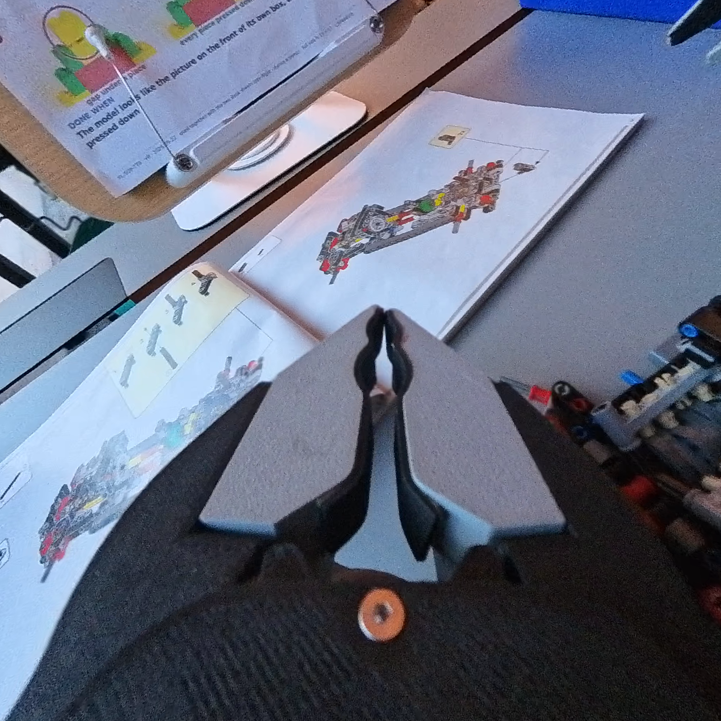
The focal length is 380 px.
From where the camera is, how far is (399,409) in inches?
3.55

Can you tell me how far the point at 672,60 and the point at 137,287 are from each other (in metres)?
0.469

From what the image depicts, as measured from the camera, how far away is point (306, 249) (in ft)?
0.955

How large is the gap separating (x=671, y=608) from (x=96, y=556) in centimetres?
8.6

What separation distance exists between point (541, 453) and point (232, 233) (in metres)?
0.341

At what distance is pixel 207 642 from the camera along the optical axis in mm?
50

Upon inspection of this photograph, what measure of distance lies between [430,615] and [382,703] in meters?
0.011

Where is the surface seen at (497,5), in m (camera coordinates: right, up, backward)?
(0.158, 0.410, -0.416)

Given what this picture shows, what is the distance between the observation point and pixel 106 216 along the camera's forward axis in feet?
0.920

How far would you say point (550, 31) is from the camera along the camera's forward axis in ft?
1.132

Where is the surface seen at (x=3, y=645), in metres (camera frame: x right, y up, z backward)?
(-0.174, -0.139, -0.207)

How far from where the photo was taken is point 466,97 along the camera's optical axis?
0.326 metres

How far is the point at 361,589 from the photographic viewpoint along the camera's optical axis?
54mm

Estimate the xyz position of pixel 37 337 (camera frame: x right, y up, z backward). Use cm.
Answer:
(-29.7, 2.3, -37.6)

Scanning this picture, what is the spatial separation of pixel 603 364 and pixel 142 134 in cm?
32.5

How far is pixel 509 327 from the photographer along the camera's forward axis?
200 millimetres

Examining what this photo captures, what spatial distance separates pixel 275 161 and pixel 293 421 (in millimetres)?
380

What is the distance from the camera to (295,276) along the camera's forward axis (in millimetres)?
280
